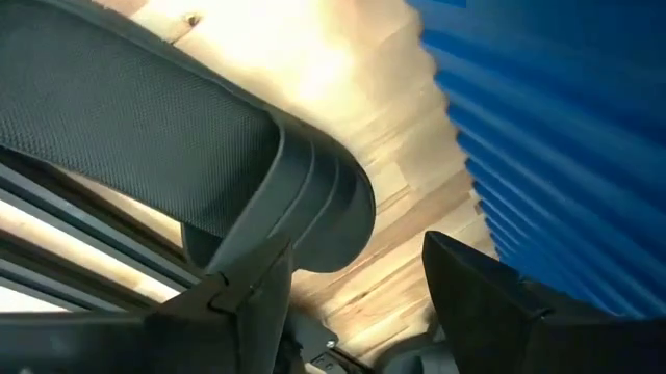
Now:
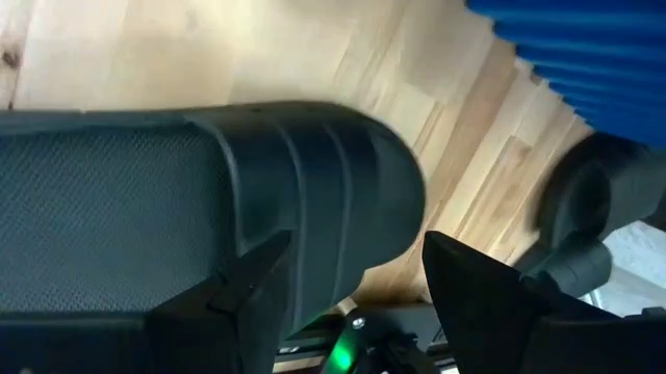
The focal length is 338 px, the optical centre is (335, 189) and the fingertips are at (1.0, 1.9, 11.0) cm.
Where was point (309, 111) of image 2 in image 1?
[331, 143]
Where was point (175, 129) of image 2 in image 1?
[253, 108]
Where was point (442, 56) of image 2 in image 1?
[427, 159]
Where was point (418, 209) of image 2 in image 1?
[358, 246]
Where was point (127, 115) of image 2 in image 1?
[232, 86]
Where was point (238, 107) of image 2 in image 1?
[290, 118]
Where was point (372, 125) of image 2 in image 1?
[361, 174]
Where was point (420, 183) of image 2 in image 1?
[370, 231]
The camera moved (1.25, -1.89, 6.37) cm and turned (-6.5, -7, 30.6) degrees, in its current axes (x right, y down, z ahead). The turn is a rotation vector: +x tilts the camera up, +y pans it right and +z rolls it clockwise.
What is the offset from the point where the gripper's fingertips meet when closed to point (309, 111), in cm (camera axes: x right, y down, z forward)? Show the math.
In image 1: (331, 143)
Lens distortion: small
With the camera's turn undone = (331, 143) rotated by (6.5, 7, -30.6) degrees = (337, 103)
Disparity in x = 337 - 309 = 28 px
Pixels from centre = 337 - 335 = 2 px
Depth = (focal length × move right - pixels from centre × move ahead) / disparity = (338 × 1.25 - 2 × 6.37) / 28 = (422.5 - 12.74) / 28 = 409.76 / 28 = 14.6 cm
Right of the camera = (x - centre x) × depth / focal length = (309 - 335) × 14.6 / 338 = -1.1 cm
Down from the camera = (y - centre y) × depth / focal length = (111 - 189) × 14.6 / 338 = -3.4 cm
From the fingertips = (right, down, depth) - fingertips = (-1.1, -3.4, 14.6) - (1.0, 1.9, 11.0) = (-2.1, -5.3, 3.6) cm
Between the fingers? no
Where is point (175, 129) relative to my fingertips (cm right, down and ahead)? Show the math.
In image 1: (253, 108)
Lens distortion: small
With the camera's turn undone = (253, 108) rotated by (6.5, 7, -30.6) degrees = (253, 114)
Disparity in x = 253 - 175 = 78 px
Pixels from centre = 253 - 335 = -82 px
Depth = (focal length × move right - pixels from centre × move ahead) / disparity = (338 × 1.25 - (-82) × 6.37) / 78 = (422.5 - (-522.34)) / 78 = 944.84 / 78 = 12.1 cm
Right of the camera = (x - centre x) × depth / focal length = (175 - 335) × 12.1 / 338 = -5.7 cm
Down from the camera = (y - centre y) × depth / focal length = (129 - 189) × 12.1 / 338 = -2.1 cm
From the fingertips = (right, down, depth) - fingertips = (-5.7, -2.1, 12.1) - (1.0, 1.9, 11.0) = (-6.7, -4.0, 1.1) cm
Between the fingers? no
